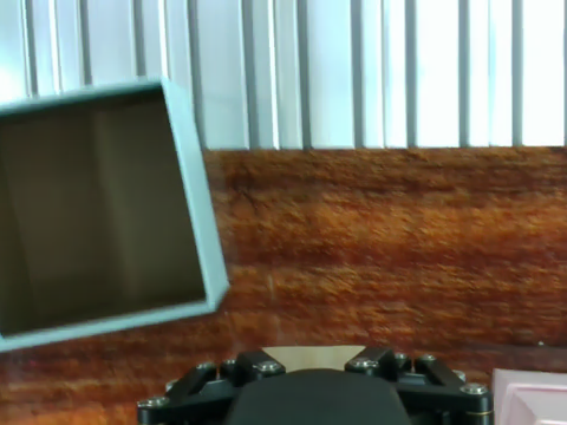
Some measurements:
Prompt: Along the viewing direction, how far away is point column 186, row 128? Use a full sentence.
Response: The distance between the lens and point column 186, row 128 is 369mm.

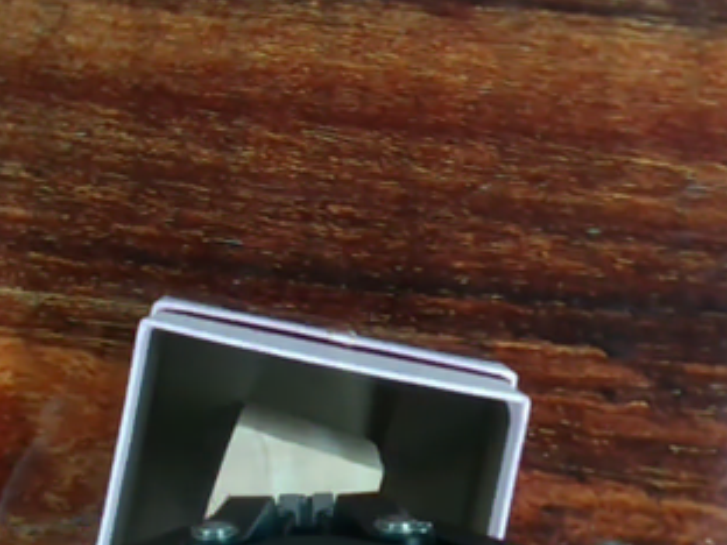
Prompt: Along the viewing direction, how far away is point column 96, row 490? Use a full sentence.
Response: The distance between the lens and point column 96, row 490 is 461mm.

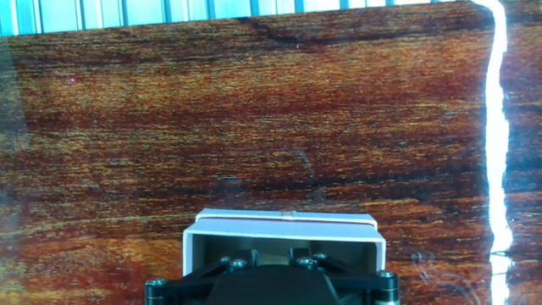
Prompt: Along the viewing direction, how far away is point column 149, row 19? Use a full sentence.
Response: The distance between the lens and point column 149, row 19 is 349mm.

